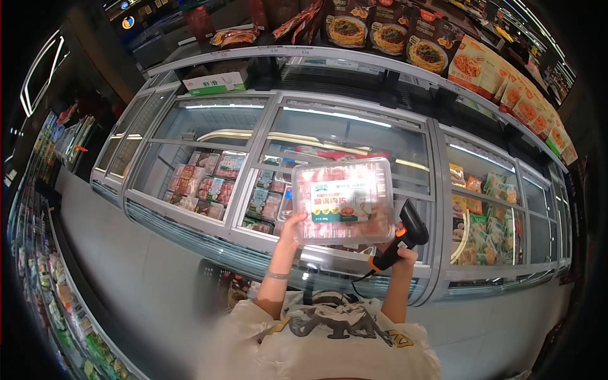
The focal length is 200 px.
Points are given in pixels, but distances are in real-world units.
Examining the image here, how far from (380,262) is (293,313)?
21.9cm

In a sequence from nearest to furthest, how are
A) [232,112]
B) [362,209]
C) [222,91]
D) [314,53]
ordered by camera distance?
1. [362,209]
2. [314,53]
3. [222,91]
4. [232,112]

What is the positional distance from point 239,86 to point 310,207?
0.771 m

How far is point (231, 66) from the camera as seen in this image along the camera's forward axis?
87.3 cm

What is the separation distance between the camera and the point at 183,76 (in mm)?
841

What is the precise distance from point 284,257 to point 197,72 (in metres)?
1.059

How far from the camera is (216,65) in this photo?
0.877m

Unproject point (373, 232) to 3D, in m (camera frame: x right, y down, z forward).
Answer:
(0.140, 0.085, 0.372)

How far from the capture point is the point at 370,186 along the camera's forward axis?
0.377 m

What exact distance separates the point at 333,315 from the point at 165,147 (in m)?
1.204

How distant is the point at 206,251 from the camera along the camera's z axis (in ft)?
2.610

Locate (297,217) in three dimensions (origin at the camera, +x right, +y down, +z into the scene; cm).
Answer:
(-1.3, 5.6, 41.0)

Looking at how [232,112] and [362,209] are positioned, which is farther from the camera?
[232,112]

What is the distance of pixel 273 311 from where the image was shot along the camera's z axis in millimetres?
390

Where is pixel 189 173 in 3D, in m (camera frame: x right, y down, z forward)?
(-0.682, -0.103, 1.016)

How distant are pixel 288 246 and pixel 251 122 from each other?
32.37 inches

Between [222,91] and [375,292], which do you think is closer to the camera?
[375,292]

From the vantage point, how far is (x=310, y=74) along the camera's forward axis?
860 mm

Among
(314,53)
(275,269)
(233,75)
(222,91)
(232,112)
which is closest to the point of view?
(275,269)

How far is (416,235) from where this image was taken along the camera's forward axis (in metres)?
0.329

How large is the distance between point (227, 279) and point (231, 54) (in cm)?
130.3

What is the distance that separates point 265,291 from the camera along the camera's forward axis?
40.4 centimetres

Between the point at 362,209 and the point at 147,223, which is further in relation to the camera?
the point at 147,223
